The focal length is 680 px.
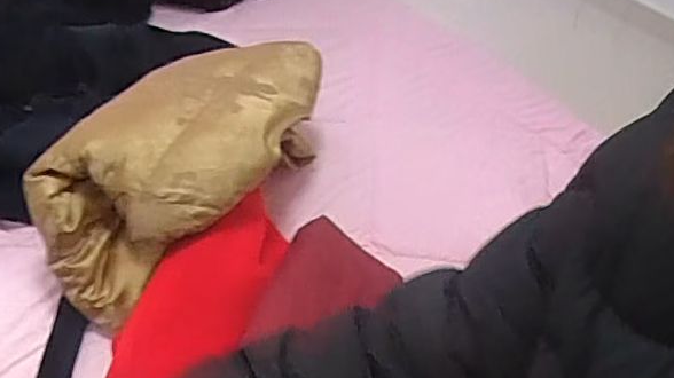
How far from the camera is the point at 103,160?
0.945m

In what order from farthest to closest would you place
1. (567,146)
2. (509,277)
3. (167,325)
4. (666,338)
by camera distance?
(567,146) > (167,325) > (509,277) > (666,338)

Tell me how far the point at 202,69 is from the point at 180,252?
34.9 cm

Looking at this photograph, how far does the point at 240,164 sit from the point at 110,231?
0.216 meters

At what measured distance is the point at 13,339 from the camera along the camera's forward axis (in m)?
0.971

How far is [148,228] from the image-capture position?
0.914 meters

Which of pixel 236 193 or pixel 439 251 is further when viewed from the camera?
pixel 439 251

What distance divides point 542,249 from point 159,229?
684 millimetres

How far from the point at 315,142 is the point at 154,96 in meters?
0.317

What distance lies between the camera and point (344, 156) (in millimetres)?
1228

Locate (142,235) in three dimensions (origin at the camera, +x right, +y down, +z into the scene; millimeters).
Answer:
(-264, 63, 920)

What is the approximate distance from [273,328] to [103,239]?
10.99 inches

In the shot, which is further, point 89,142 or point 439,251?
point 439,251

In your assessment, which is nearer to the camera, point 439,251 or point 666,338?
point 666,338

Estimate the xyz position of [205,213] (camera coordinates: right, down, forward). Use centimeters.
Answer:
(-18.1, 3.4, 93.6)

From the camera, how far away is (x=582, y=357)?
268 millimetres

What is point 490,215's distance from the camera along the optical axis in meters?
1.188

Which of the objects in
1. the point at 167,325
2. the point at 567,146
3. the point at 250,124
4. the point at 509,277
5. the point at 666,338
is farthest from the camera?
the point at 567,146

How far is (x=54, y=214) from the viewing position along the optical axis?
0.933 metres

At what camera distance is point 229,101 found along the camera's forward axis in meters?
1.021

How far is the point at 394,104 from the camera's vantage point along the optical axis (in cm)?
133.0

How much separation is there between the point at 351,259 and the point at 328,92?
443mm

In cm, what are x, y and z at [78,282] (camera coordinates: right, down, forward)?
(-36.5, 13.2, 95.8)
